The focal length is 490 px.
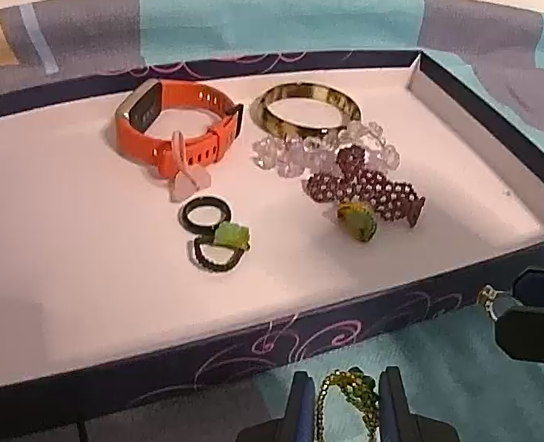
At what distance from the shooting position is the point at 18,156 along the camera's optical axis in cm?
24.0

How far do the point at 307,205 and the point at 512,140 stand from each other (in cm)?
13.2

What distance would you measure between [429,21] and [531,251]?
0.315 metres

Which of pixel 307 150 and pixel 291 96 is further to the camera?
pixel 291 96

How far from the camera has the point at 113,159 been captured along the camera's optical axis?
24.4 cm

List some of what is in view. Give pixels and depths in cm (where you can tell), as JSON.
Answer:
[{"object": "small gold chain", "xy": [347, 420]}, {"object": "orange band", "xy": [172, 130]}, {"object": "shallow dark tray", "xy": [260, 352], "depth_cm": 15.4}, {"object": "bangle", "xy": [307, 110]}]

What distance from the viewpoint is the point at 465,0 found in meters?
0.428

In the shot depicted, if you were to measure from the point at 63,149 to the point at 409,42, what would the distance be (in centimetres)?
32.6

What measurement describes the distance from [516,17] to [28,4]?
18.36 inches

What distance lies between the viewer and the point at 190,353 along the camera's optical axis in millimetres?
139

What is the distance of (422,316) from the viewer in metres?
0.181

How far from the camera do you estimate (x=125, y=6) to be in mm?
334

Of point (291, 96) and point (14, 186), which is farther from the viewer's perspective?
point (291, 96)

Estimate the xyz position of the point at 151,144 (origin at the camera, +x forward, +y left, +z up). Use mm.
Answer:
(231, 59, 37)

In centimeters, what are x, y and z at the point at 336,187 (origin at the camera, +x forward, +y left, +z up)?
(23.2, -3.1, 1.6)

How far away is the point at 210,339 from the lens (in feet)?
0.457

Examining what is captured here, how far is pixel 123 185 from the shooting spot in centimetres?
23.0

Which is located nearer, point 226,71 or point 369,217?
point 369,217
